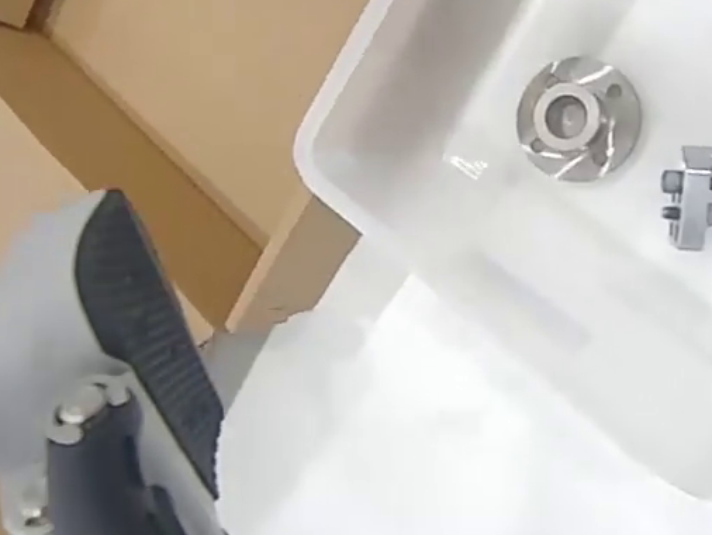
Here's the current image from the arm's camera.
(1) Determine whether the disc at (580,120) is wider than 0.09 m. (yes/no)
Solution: No.
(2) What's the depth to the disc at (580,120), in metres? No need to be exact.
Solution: Around 0.29 m.
